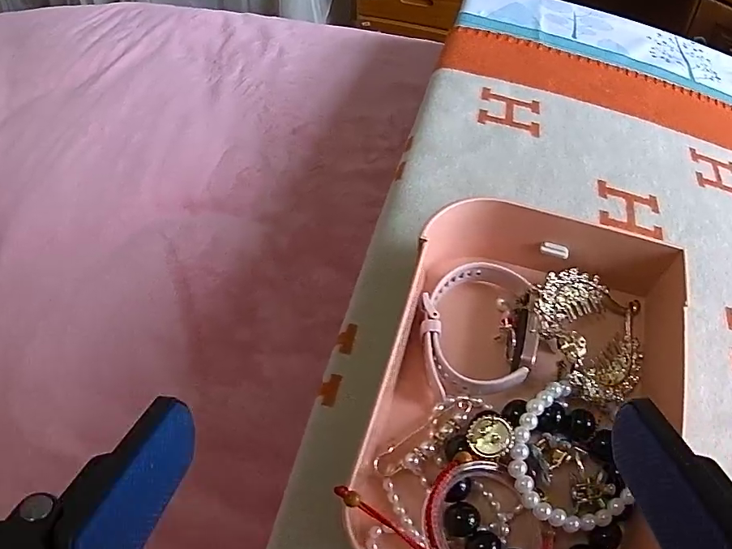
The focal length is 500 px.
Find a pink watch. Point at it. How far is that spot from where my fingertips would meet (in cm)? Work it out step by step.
Where the fingertips would meet: pixel (396, 392), depth ≈ 13.1 cm
Pink watch: pixel (524, 340), depth ≈ 22.0 cm
Ahead = object depth − fingertip depth = 22.0 − 13.1 = 8.9 cm
Right of the fingertips ≈ 5.7 cm
Down from the fingertips ≈ 0.1 cm
Distance = √(ahead² + right² + down²) = √(8.9² + 5.7² + 0.1²) = 10.6 cm
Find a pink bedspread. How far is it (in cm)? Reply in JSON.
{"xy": [56, 219], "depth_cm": 44.5}
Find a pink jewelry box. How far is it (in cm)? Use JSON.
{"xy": [474, 229], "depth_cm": 24.6}
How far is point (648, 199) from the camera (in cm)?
30.9
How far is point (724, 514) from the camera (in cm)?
6.3
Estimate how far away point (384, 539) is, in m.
0.19
